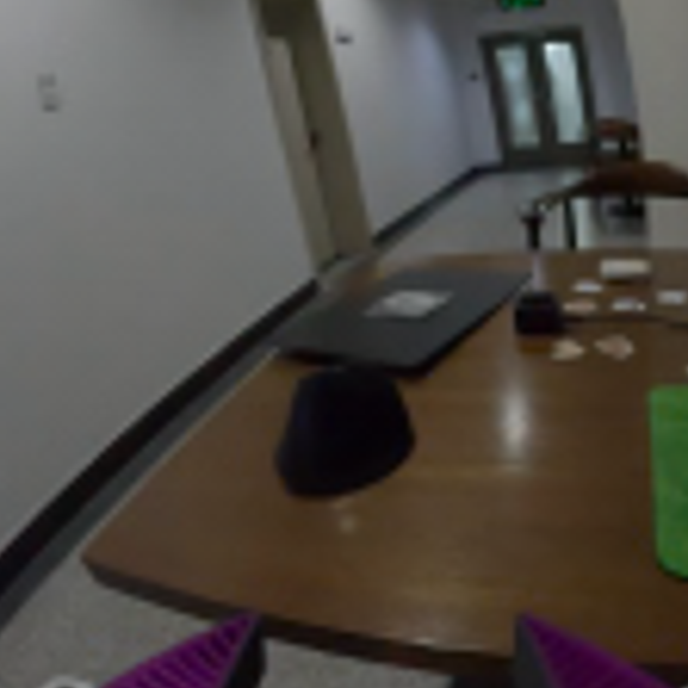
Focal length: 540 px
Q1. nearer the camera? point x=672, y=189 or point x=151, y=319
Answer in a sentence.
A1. It's point x=672, y=189.

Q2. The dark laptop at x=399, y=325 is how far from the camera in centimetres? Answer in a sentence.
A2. The camera is 61.2 cm from the dark laptop at x=399, y=325.

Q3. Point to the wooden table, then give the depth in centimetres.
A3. x=467, y=511, 32.9 cm

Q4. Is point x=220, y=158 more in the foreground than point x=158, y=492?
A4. No

